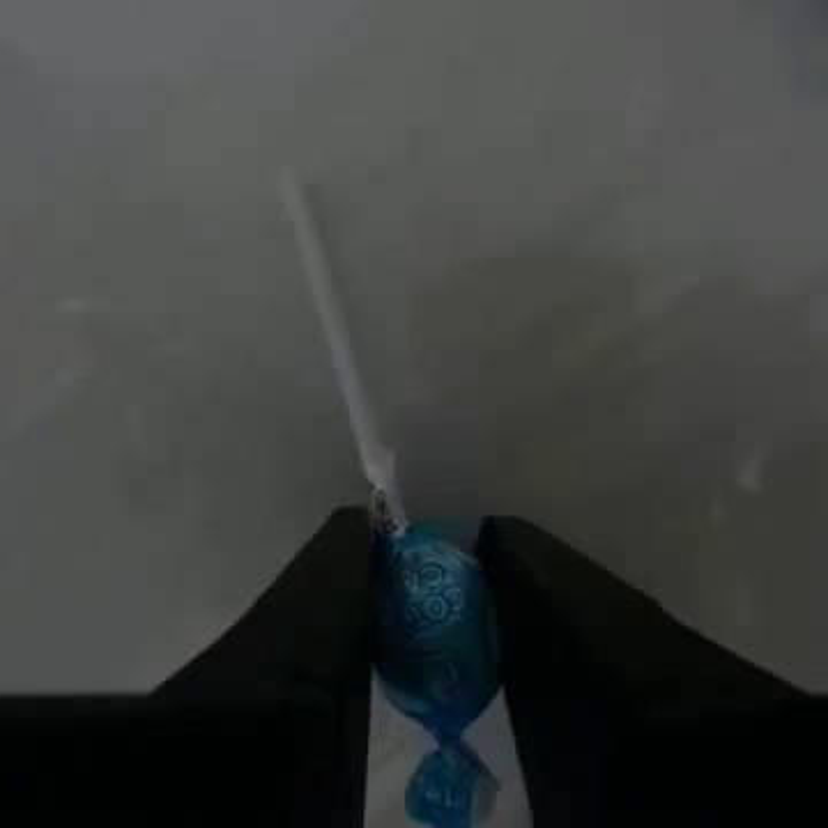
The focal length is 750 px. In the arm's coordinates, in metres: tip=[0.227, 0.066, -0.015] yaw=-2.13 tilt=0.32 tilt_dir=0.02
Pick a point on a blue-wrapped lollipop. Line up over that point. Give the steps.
Blue-wrapped lollipop: at (438, 656)
Going straight down, the gripper lands at: (443, 551)
Offset right in the image ≈ 0.001 m
Offset up in the image ≈ -0.006 m
Image right, in the arm's axes = (cos(yaw), sin(yaw)) = (cos(-2.13), sin(-2.13)) = (-0.531, -0.848)
Image up, in the arm's axes = (-sin(yaw), cos(yaw)) = (0.848, -0.531)
Move = offset right × image right + offset up × image up = 0.001 × (-0.531, -0.848) + (-0.006) × (0.848, -0.531) = (-0.006, 0.002) m
Target = tip + move = (0.227, 0.066) + (-0.006, 0.002) = (0.221, 0.068) m
Length of the move = √((-0.006)² + 0.002²) = 0.006 m
Lined up before moving (within 0.02 m)? 0.006 < 0.02, so yes
